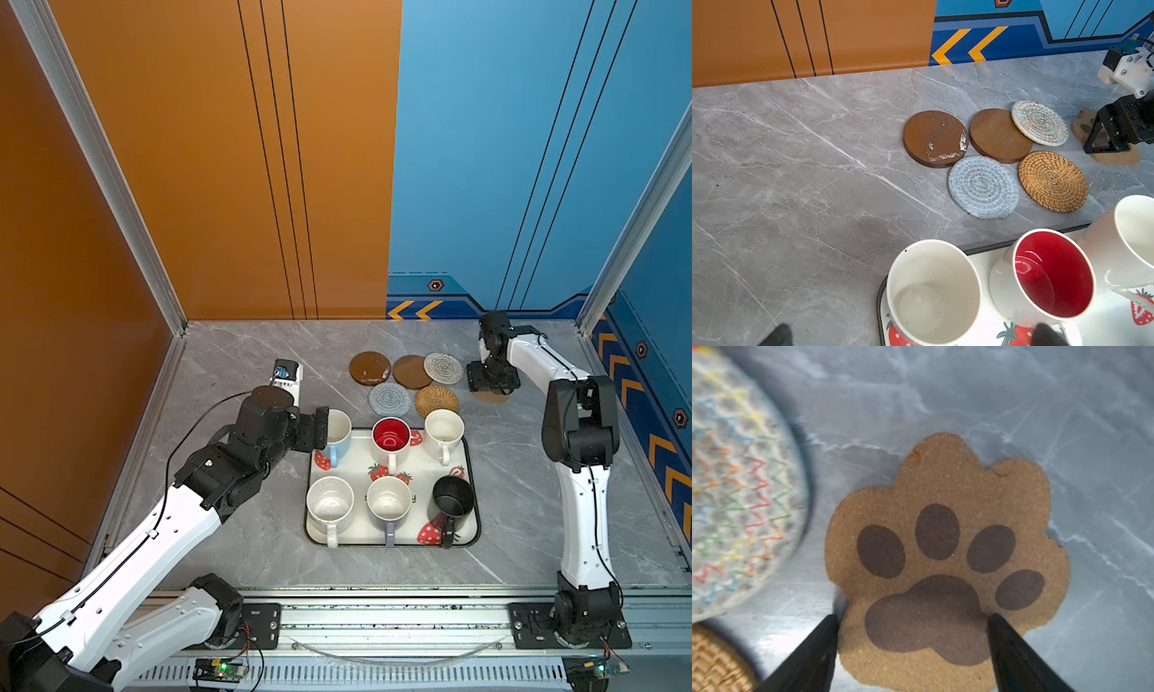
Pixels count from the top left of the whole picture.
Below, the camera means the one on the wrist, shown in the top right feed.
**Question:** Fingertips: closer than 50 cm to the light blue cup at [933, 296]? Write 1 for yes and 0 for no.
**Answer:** 1

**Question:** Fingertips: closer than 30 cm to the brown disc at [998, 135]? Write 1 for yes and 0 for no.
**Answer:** 0

